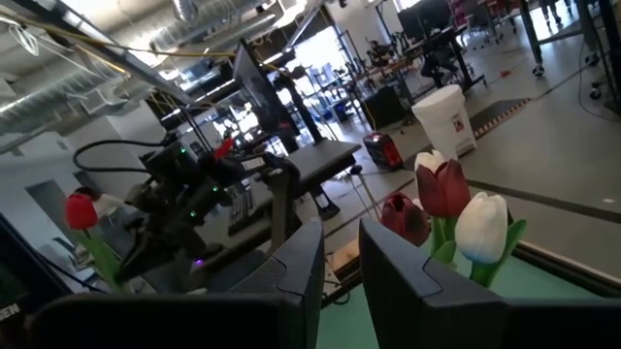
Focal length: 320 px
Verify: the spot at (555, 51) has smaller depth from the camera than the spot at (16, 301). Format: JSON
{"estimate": false}
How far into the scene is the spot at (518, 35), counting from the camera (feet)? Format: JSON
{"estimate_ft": 15.2}
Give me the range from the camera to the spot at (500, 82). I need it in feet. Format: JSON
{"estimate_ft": 13.3}
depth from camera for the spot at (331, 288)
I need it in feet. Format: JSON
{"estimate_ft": 2.3}
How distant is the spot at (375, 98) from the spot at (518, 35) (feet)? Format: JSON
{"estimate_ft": 7.6}
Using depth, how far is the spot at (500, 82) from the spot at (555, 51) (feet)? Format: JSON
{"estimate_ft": 2.3}
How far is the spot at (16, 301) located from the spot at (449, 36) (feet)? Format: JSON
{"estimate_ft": 15.5}
